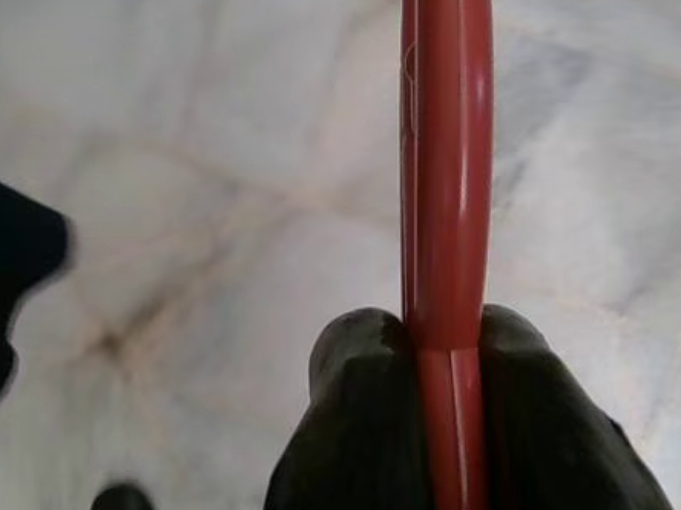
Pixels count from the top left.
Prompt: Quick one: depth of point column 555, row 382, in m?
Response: The range from the camera to point column 555, row 382 is 0.067 m.

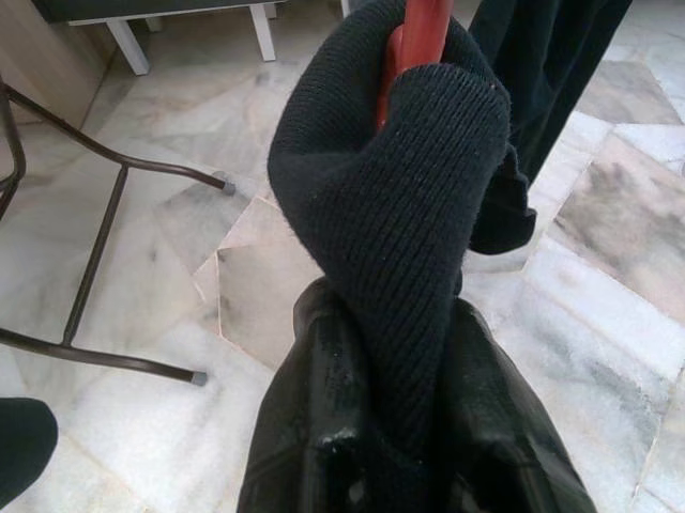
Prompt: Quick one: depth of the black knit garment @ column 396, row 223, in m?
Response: The range from the camera to the black knit garment @ column 396, row 223 is 0.060 m.

